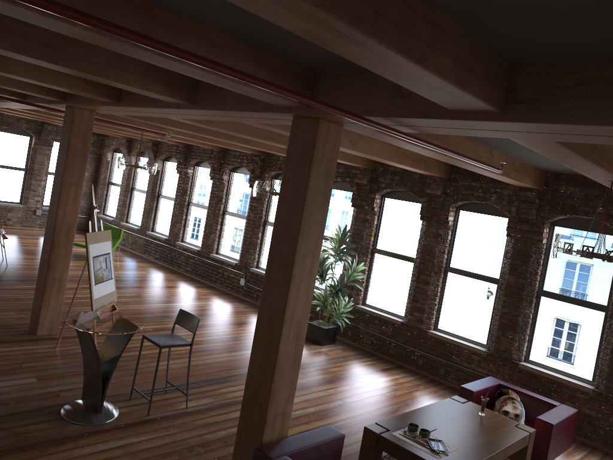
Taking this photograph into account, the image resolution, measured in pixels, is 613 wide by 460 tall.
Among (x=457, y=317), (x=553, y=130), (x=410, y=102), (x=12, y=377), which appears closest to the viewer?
(x=553, y=130)

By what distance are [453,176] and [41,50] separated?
6.24m

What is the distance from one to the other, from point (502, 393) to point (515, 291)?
68.7 inches

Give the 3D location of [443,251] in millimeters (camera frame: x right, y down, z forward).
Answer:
(2188, 732, 8481)

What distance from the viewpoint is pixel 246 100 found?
437 centimetres

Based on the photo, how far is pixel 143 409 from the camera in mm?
5506

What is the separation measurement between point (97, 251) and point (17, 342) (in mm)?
1569

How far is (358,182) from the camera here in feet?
31.1

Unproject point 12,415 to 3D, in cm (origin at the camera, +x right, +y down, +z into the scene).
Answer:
(-273, 194, 492)

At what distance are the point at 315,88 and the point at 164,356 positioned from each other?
481 centimetres

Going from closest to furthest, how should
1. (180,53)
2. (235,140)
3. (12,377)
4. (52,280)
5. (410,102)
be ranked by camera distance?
1. (180,53)
2. (410,102)
3. (12,377)
4. (52,280)
5. (235,140)

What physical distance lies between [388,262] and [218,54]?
21.8 feet

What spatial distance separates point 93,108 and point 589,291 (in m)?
6.91

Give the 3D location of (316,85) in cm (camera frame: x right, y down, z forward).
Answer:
(7, -87, 385)

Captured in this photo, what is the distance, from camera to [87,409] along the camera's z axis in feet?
16.8

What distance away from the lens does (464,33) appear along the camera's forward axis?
2.45m

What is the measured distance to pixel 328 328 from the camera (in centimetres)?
902

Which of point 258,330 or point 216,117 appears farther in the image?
point 216,117

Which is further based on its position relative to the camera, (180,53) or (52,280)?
(52,280)

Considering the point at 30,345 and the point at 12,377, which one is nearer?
the point at 12,377

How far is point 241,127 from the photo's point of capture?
7155mm

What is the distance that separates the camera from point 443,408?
5540mm

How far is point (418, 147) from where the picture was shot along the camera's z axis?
16.6 ft
